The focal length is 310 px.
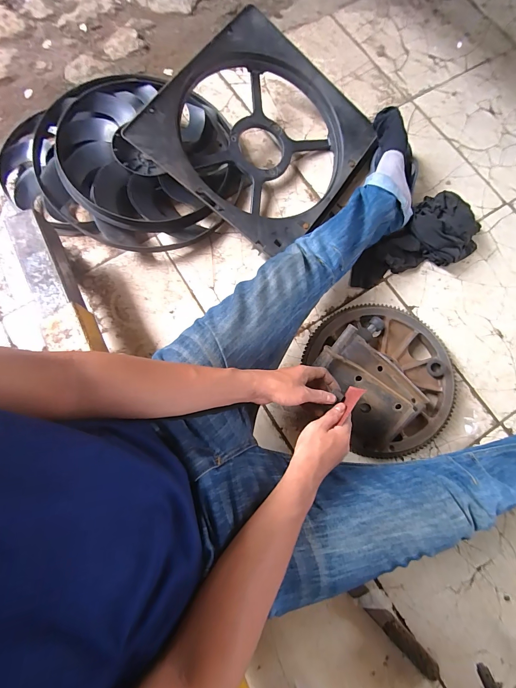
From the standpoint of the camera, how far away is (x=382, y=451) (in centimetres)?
58.5

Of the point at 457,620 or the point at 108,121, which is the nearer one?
the point at 457,620

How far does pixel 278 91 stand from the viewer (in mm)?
911

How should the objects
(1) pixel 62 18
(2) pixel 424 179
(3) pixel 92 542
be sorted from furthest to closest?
(1) pixel 62 18, (2) pixel 424 179, (3) pixel 92 542

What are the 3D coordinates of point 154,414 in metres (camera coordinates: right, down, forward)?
(-0.124, 0.087, 0.382)

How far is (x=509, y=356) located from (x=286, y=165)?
2.317 feet

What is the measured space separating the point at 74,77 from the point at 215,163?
533 millimetres

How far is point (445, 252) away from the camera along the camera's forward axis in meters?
0.697

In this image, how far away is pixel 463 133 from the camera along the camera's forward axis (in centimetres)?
85.0

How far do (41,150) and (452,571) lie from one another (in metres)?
1.313

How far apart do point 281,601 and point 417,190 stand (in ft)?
2.973

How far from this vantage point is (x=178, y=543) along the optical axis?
0.312m

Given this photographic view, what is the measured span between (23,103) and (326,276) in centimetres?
99.9

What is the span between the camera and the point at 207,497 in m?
0.356

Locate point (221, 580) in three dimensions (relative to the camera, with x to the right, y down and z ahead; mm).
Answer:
(-37, 243, 311)

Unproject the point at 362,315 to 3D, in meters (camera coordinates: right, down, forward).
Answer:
(0.229, -0.059, 0.667)

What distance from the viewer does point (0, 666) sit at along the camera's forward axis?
16.7 cm

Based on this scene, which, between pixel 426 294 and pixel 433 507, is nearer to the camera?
pixel 433 507

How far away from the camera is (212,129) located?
0.838 meters

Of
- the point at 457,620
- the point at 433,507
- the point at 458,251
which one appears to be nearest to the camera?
the point at 433,507

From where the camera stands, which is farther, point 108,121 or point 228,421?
point 108,121

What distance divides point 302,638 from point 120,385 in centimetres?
59.3

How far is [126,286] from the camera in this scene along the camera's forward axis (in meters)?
0.761
